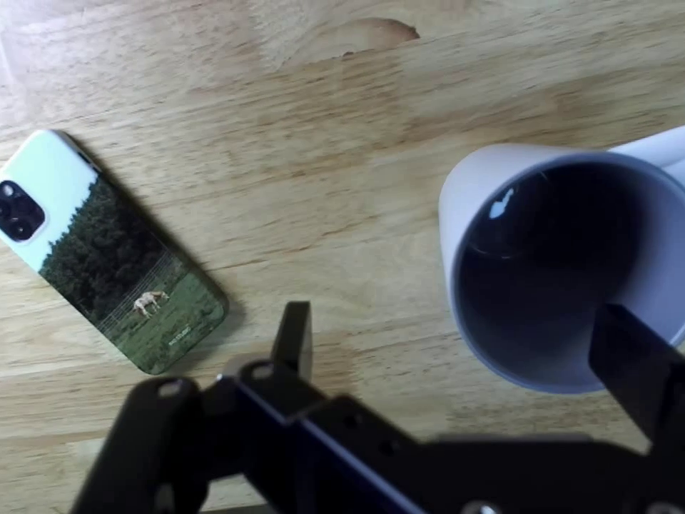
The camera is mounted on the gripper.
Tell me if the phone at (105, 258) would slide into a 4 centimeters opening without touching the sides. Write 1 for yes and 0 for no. 0
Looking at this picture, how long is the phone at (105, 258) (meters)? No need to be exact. 0.15 meters
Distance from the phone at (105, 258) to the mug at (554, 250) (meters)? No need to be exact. 0.26 meters
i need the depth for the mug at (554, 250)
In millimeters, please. 280 millimeters
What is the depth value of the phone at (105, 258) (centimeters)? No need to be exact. 31 centimeters
